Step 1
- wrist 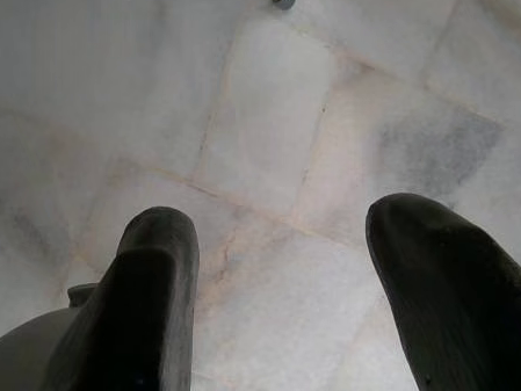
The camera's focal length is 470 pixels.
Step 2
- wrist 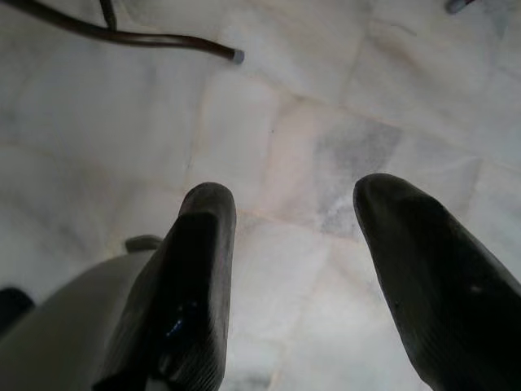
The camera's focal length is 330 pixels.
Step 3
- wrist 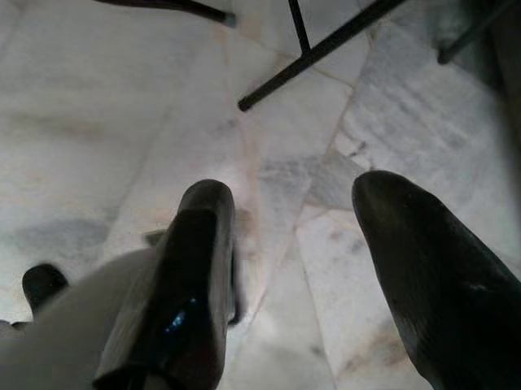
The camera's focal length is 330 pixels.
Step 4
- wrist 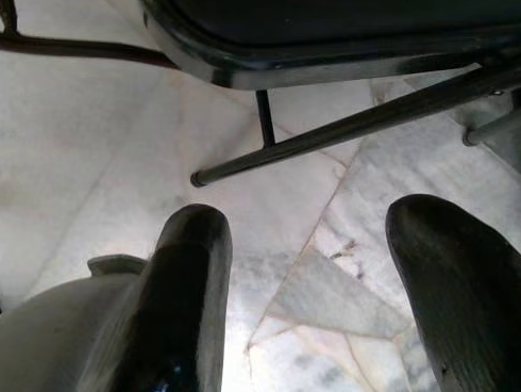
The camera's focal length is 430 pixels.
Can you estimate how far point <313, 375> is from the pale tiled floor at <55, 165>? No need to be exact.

49 cm

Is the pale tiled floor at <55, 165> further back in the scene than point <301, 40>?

Yes

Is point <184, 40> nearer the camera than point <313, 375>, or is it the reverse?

Point <184, 40>

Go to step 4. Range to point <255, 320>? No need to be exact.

64 cm

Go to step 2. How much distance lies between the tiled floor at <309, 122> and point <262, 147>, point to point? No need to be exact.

11 cm

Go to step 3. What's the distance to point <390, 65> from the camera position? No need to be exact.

67 cm

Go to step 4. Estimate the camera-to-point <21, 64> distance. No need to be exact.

62 cm

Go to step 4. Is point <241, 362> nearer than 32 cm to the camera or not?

No

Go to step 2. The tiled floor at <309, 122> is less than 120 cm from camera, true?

Yes

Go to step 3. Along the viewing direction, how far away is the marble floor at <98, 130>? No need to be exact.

62 cm

